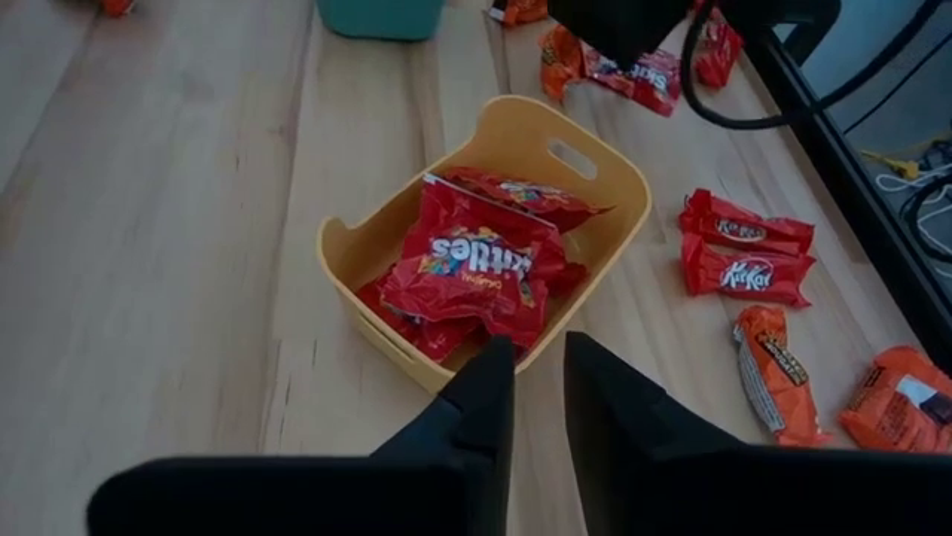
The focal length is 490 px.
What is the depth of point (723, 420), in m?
0.251
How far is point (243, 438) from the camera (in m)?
0.206
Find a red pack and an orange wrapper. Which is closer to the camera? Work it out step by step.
Red pack: pixel (729, 225), depth ~ 31.2 cm
Orange wrapper: pixel (775, 378), depth ~ 24.9 cm
Depths: 24.9 < 31.2
Answer: orange wrapper
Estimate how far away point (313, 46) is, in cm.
34.6
